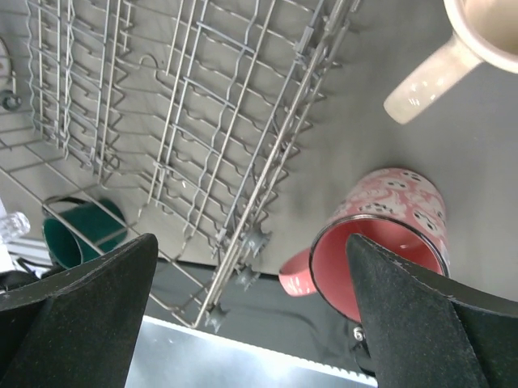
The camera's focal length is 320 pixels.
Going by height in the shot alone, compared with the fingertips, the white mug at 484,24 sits higher.
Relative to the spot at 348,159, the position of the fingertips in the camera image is lower.
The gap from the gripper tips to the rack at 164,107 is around 29 centimeters.
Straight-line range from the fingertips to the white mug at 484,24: 23 centimeters.
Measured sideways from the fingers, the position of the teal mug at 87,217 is 25 centimeters to the left.
